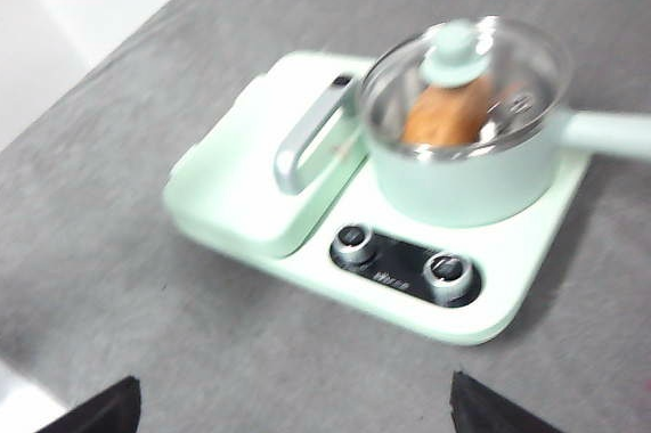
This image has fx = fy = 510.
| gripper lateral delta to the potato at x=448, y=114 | Right 11.7 centimetres |
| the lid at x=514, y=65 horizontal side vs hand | Right |
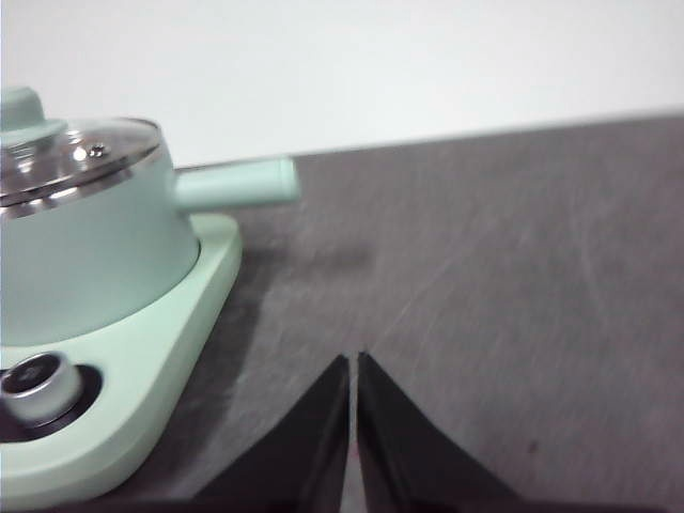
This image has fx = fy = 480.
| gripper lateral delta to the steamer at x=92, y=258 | Left 14.7 centimetres |
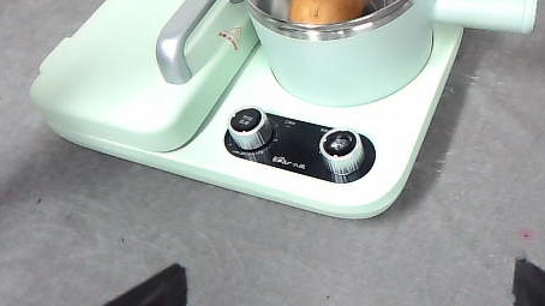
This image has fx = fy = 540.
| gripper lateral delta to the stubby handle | Right 10.6 centimetres |
